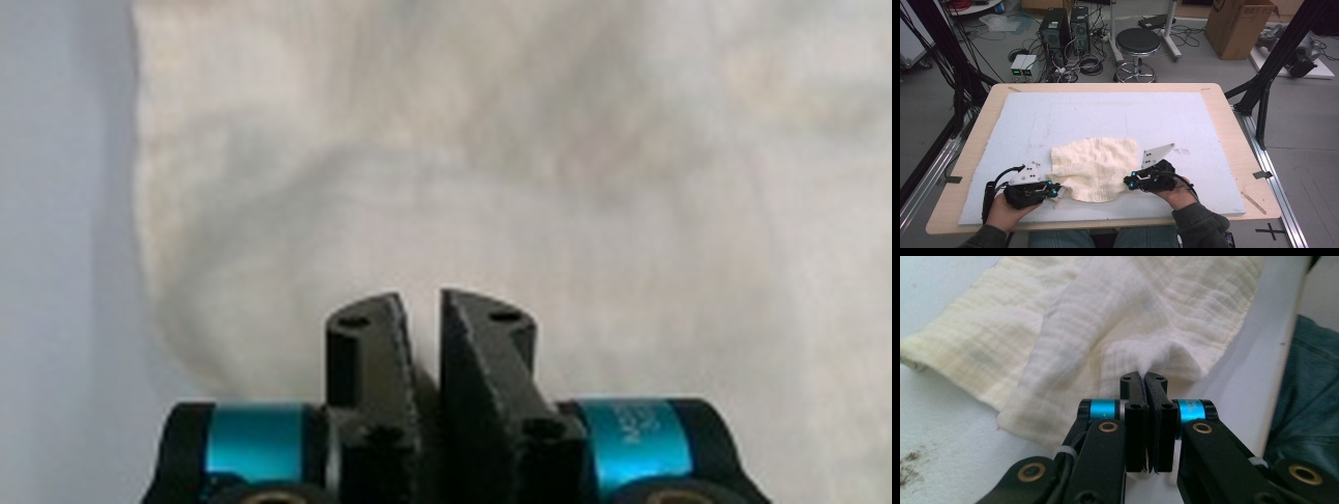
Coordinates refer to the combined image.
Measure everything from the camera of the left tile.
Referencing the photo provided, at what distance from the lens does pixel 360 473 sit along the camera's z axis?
0.250 ft

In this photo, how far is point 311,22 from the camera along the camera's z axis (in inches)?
7.87

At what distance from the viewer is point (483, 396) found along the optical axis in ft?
0.290

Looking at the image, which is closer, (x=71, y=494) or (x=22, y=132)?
(x=71, y=494)

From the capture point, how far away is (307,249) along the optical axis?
0.530ft

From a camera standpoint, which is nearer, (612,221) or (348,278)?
(348,278)

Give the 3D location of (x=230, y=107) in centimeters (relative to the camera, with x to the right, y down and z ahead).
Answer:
(-4.5, -3.0, 18.4)

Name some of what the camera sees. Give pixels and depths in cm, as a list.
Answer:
- cloth (694, 157): 19.1 cm

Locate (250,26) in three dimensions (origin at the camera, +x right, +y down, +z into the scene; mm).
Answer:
(-43, -49, 195)

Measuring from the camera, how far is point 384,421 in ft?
0.266

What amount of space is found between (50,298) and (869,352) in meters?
0.162

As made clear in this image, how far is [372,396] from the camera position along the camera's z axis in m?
0.086

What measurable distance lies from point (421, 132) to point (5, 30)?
0.411ft

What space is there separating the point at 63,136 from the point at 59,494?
9.4 cm

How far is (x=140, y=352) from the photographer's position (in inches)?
6.78

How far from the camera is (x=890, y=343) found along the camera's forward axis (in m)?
0.175

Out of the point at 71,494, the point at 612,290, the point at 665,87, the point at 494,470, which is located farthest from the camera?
the point at 665,87

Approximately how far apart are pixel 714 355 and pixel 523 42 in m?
0.083
